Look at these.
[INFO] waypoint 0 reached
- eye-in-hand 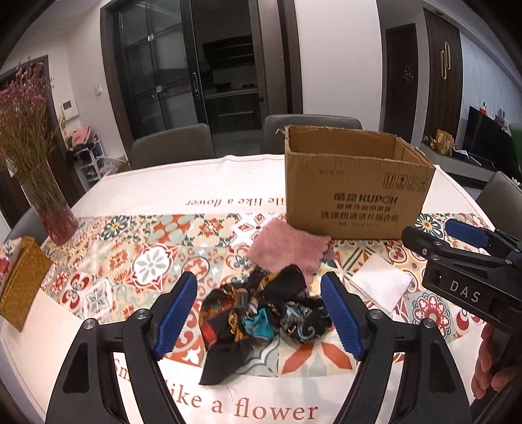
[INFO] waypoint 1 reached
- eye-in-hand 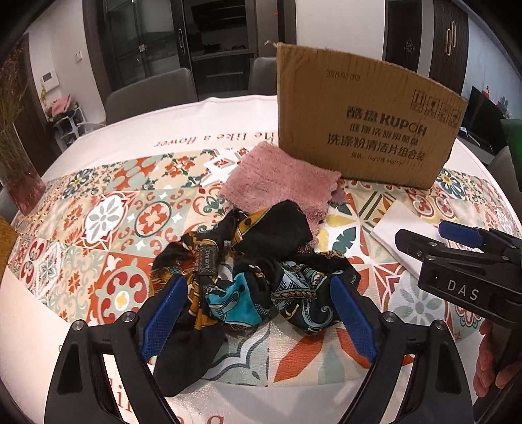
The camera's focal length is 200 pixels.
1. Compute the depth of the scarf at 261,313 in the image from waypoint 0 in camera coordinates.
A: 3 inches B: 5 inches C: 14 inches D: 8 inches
D
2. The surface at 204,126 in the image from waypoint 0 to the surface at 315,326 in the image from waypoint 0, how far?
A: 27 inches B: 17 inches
A
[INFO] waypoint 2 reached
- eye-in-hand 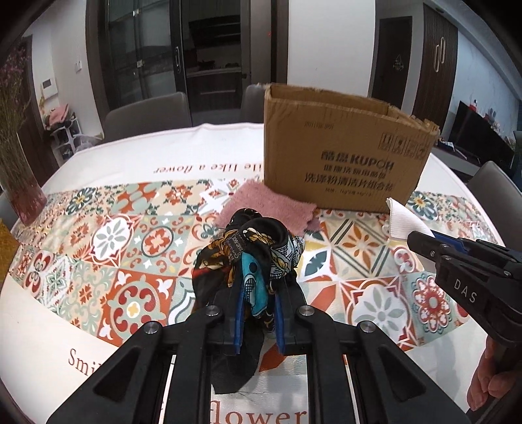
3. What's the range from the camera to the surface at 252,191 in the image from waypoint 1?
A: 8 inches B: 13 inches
A
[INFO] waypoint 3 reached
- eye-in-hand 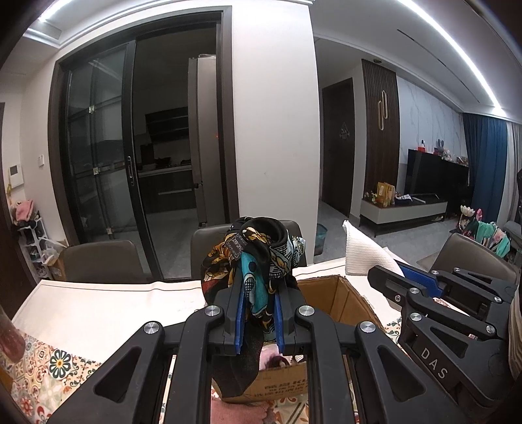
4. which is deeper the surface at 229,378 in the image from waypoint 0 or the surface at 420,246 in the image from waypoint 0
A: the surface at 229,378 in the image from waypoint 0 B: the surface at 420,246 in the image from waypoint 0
A
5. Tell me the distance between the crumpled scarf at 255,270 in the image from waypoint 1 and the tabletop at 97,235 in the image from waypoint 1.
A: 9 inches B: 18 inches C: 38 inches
A
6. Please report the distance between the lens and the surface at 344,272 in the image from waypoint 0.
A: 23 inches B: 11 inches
B
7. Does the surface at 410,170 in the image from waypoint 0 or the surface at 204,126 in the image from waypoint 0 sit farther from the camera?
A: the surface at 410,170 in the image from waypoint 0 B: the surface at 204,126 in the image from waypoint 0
B
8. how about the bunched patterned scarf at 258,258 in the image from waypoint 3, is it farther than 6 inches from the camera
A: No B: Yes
A
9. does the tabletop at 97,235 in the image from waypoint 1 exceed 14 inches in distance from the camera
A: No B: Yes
A
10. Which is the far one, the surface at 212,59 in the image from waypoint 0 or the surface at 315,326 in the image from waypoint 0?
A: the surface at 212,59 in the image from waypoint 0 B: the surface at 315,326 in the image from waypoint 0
A
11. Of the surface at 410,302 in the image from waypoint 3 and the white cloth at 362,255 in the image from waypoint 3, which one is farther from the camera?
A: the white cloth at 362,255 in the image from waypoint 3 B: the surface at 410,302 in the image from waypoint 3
A
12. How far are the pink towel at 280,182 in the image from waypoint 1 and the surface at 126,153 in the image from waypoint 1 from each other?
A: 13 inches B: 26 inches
A
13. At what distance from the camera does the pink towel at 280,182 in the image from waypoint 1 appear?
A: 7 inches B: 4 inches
A
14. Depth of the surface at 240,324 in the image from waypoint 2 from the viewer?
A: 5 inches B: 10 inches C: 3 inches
C
